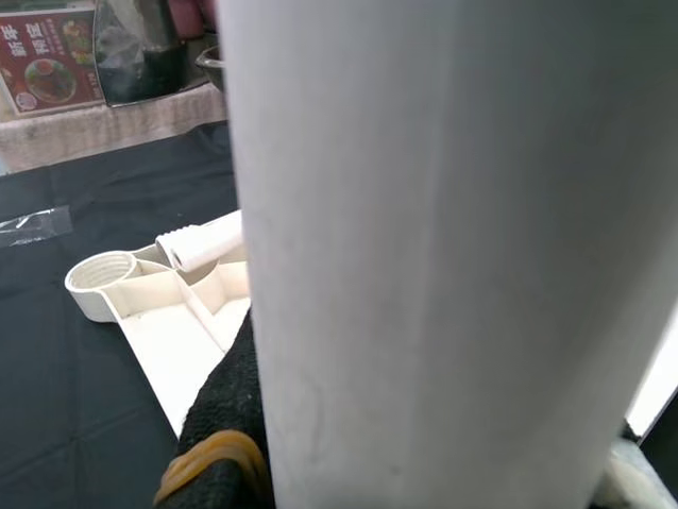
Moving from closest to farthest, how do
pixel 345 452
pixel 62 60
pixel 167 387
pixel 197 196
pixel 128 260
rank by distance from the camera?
pixel 345 452, pixel 167 387, pixel 128 260, pixel 197 196, pixel 62 60

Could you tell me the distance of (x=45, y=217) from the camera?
50.1 centimetres

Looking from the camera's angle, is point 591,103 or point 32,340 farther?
point 32,340

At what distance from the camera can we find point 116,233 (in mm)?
457

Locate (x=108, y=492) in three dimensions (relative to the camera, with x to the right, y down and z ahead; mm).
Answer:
(-125, 130, 233)

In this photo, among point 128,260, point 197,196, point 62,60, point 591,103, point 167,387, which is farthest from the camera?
point 62,60

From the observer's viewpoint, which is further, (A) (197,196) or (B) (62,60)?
(B) (62,60)

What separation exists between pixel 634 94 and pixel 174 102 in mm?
1079

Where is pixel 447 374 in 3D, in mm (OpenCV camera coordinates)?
(13, 15, 52)

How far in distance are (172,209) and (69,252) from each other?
11.3cm

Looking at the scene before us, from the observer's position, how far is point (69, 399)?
28.5 cm

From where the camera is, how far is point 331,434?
6.1 cm

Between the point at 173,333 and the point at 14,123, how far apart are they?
32.90 inches

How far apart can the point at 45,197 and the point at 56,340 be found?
303 millimetres

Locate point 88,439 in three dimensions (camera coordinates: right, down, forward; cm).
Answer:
(-15.3, 11.3, 26.0)

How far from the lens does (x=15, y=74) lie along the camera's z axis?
2.763 ft

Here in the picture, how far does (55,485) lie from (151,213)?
0.31 metres

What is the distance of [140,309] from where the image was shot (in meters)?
0.32

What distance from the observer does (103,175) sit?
0.59 meters

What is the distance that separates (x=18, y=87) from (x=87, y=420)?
879 millimetres

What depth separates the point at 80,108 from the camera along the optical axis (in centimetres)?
91.3

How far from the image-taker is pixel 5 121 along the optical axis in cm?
86.1

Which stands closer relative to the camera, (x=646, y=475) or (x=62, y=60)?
(x=646, y=475)
